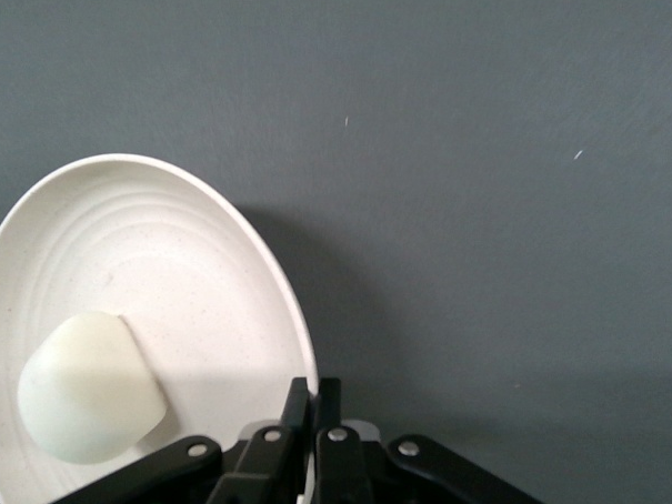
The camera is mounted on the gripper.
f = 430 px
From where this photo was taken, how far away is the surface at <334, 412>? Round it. about 14 cm
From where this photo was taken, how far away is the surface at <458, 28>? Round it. about 21 cm
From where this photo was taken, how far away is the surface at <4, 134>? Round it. about 26 cm
